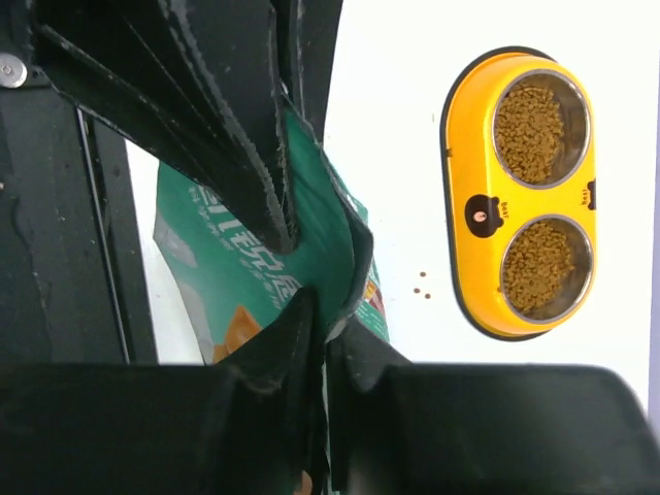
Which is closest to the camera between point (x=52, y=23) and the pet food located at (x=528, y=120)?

Point (x=52, y=23), it seems.

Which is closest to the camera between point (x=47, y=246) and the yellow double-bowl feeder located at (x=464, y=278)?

Point (x=47, y=246), it seems.

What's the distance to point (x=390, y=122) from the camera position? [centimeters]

47.5 cm.

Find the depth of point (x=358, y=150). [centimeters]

Approximately 46.9 cm.

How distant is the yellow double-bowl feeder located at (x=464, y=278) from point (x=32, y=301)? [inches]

About 18.9 in.

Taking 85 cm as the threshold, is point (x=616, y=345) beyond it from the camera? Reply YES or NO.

NO.

